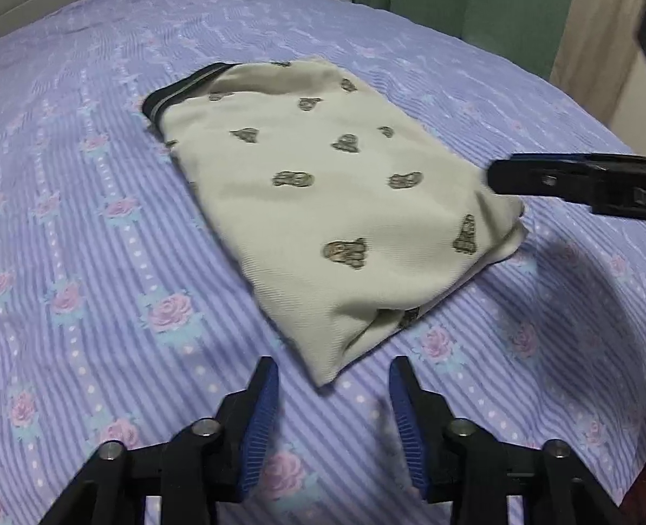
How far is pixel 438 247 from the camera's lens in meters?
0.17

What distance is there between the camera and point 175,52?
1.124ft

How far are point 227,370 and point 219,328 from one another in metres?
0.02

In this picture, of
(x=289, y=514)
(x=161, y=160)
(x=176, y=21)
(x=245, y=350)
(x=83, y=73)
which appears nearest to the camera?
(x=289, y=514)

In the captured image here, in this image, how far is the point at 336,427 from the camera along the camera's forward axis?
13.0 centimetres

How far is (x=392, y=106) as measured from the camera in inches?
10.12

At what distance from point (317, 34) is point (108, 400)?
1.649 feet

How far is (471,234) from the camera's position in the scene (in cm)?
17.5

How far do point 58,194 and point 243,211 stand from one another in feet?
0.50

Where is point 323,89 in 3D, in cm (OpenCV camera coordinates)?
(0.0, -14.4, 25.1)

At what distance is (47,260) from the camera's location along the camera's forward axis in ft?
0.49

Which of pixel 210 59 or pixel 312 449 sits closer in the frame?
pixel 312 449

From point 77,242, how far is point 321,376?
0.525 ft

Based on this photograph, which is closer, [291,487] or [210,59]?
[291,487]

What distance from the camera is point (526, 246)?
8.37 inches

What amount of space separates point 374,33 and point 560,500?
61.0cm

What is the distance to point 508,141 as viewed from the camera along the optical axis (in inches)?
11.64

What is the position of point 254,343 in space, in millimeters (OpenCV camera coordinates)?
(-31, 36, 143)

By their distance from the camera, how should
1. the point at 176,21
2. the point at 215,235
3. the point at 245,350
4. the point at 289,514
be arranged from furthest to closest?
the point at 176,21 > the point at 215,235 > the point at 245,350 > the point at 289,514

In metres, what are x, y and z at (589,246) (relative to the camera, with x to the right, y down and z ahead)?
(0.234, -0.018, 0.224)

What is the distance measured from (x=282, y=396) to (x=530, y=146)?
35.2 centimetres

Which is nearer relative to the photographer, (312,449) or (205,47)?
(312,449)

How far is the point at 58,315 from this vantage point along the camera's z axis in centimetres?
13.3
